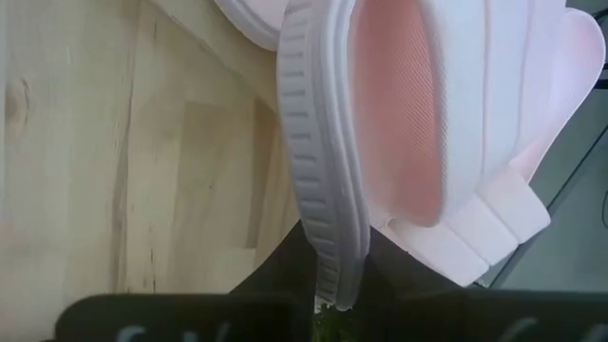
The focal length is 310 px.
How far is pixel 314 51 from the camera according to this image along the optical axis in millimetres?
75

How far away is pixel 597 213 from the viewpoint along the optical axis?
6.156ft

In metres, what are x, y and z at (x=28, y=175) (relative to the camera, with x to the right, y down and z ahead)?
(-0.238, 0.002, 0.266)

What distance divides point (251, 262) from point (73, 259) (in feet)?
0.57

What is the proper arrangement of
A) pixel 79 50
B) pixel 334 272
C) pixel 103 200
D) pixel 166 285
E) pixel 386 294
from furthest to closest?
pixel 166 285 → pixel 103 200 → pixel 79 50 → pixel 334 272 → pixel 386 294

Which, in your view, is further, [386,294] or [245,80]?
[245,80]

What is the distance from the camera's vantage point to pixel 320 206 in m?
0.08

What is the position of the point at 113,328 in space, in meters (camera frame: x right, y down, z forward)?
(-0.022, 0.018, 0.035)

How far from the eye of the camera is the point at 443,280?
0.06m

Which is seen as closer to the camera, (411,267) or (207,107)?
(411,267)

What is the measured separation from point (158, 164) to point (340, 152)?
0.879 ft

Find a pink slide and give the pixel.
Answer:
(408,123)

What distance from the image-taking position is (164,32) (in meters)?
0.28

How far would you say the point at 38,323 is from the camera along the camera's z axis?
0.29 metres

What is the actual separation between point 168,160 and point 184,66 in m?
0.09

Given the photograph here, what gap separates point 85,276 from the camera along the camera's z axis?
299 mm

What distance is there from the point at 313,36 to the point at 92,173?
0.29 meters

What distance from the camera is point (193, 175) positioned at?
311mm
